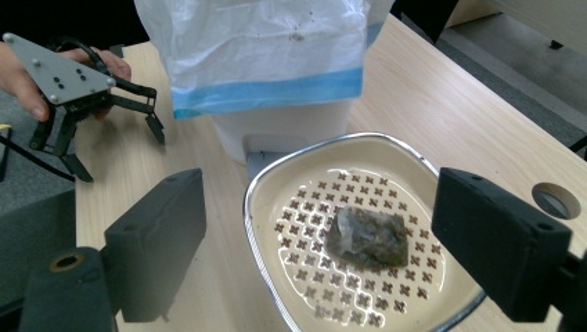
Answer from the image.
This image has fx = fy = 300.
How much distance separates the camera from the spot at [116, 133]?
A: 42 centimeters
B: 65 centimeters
A
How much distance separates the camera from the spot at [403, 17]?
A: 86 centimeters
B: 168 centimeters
B
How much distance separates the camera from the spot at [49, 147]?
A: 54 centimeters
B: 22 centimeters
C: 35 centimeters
C
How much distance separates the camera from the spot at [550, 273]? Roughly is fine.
6 centimeters
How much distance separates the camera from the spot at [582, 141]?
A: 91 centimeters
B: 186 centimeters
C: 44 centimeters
A
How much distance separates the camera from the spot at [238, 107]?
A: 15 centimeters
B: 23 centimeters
B
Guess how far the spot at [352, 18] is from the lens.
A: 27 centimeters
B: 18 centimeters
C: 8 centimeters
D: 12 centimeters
B
